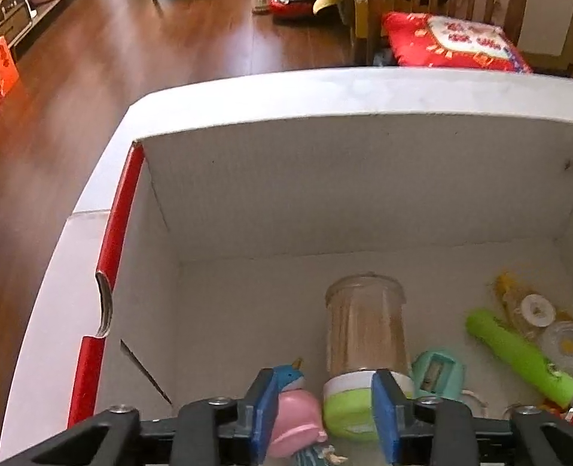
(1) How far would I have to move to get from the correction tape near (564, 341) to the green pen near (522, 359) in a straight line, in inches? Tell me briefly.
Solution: It comes to 1.6 in.
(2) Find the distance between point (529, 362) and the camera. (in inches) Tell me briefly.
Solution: I'd estimate 8.4 in.
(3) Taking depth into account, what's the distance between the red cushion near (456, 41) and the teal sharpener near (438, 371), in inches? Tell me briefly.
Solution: ~36.1 in
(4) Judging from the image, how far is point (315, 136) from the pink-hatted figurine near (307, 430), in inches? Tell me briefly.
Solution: roughly 5.8 in
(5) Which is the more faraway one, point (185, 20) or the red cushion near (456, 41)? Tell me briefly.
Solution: Point (185, 20) is the farther one.
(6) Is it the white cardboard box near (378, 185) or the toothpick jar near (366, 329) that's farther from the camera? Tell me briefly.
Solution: Looks like the white cardboard box.
